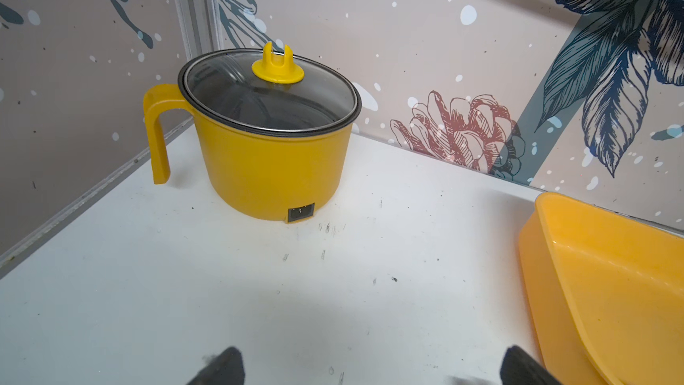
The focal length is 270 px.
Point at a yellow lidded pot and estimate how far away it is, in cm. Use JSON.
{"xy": [272, 160], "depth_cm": 24.5}
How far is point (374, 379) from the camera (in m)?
0.23
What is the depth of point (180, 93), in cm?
23.1
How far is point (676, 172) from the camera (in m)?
0.50
